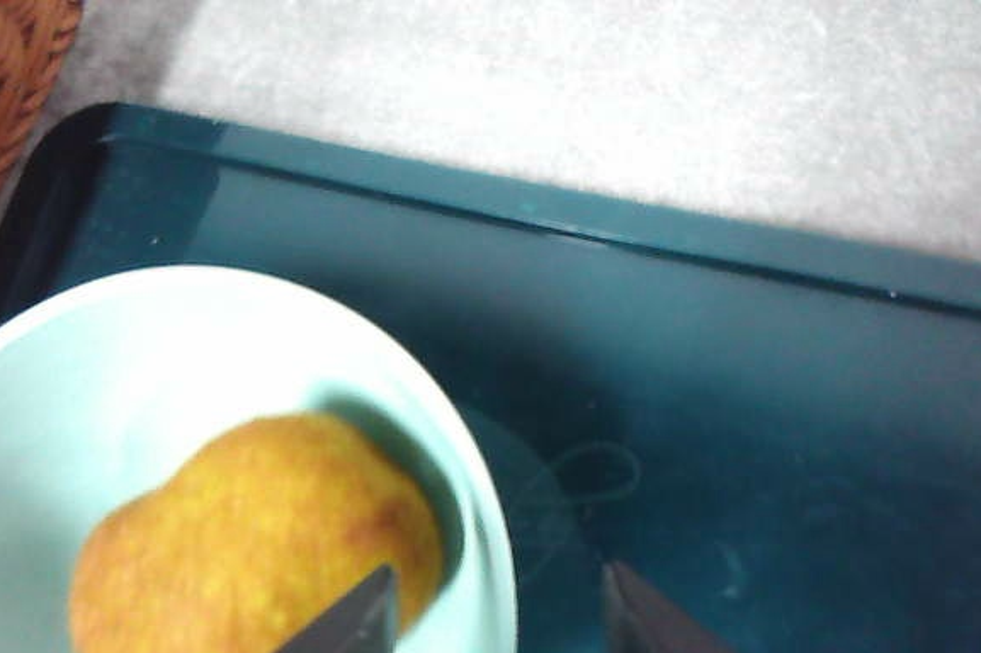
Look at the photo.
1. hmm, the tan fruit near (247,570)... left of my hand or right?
left
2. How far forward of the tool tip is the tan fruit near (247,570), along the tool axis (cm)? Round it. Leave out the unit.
1
